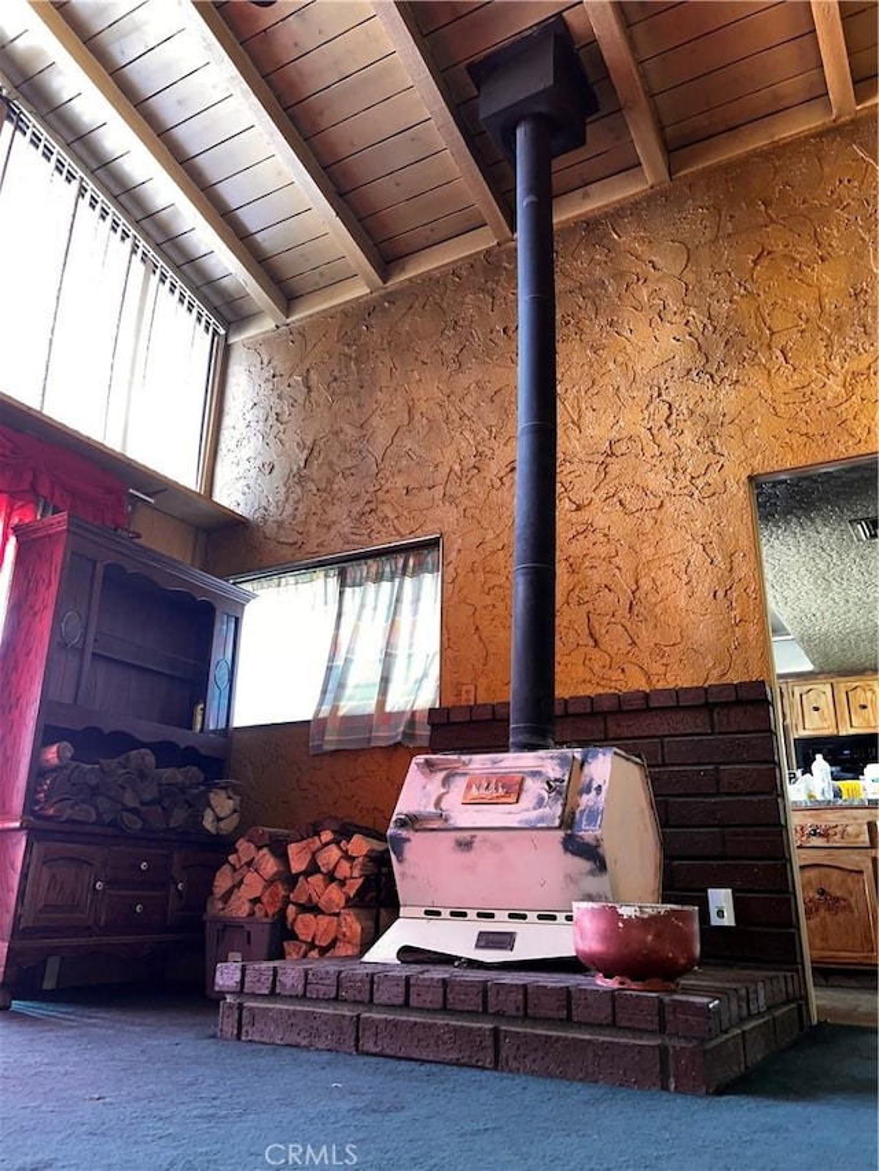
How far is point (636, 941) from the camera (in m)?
1.780
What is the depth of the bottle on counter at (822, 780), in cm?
461.7
